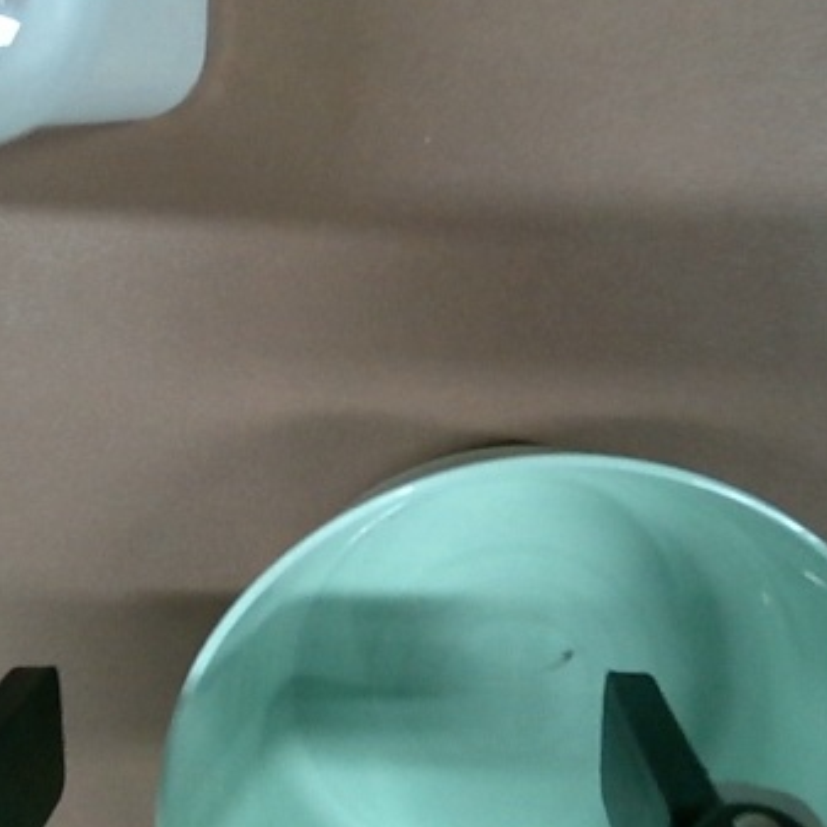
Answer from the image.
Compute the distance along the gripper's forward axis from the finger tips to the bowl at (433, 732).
14 millimetres from the fingertips.
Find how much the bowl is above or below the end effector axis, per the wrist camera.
Nudge it 7 millimetres down.
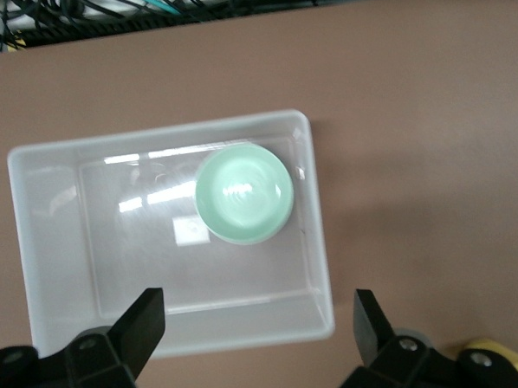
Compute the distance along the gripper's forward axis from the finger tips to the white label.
278 millimetres from the fingertips.
